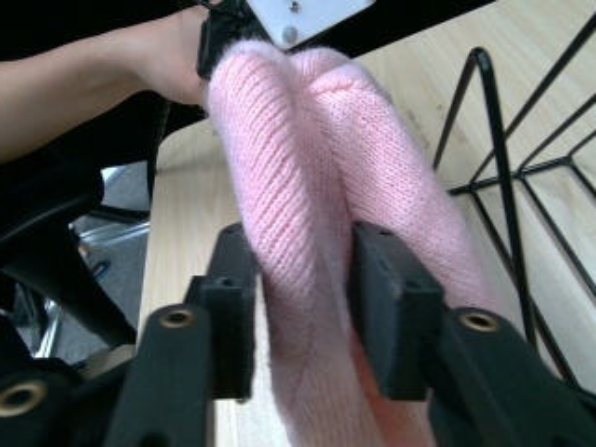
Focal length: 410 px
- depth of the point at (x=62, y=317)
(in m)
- 1.263m
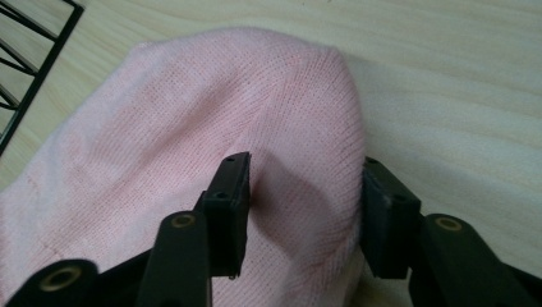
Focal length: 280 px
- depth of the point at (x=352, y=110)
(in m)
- 0.090m
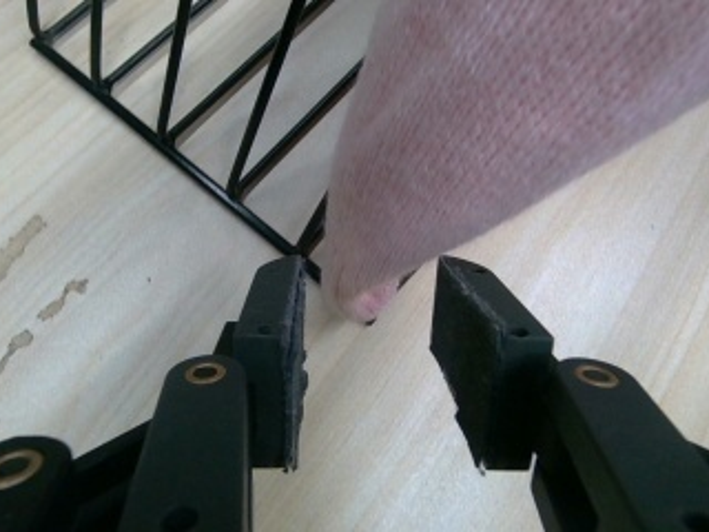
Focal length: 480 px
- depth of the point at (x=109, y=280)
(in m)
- 0.158m
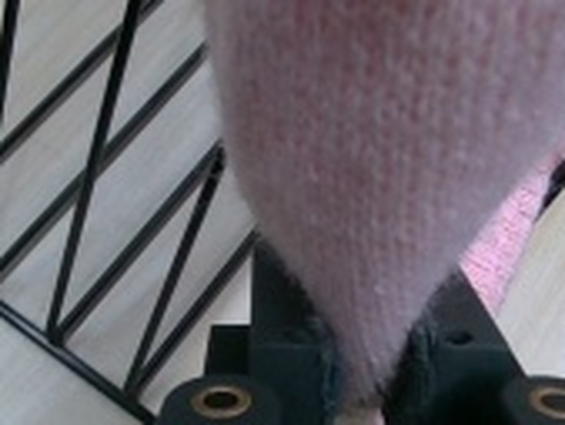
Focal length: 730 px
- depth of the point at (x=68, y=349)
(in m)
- 0.244m
